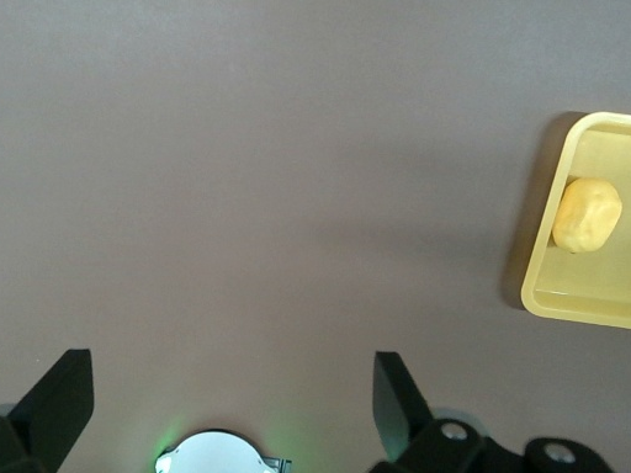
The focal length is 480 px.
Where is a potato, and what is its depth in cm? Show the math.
Position in the image: (588, 212)
Edge pixels: (574, 252), (600, 180)
Apparent span = √((600 − 574)² + (252 − 180)²) = 77 px
True span ≈ 8.8 cm
Depth = focal length × true span ÷ apparent span = 480 × 8.8 ÷ 77 = 54.9 cm
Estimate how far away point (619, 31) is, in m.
0.53
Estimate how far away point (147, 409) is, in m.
0.70
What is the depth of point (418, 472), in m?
0.09
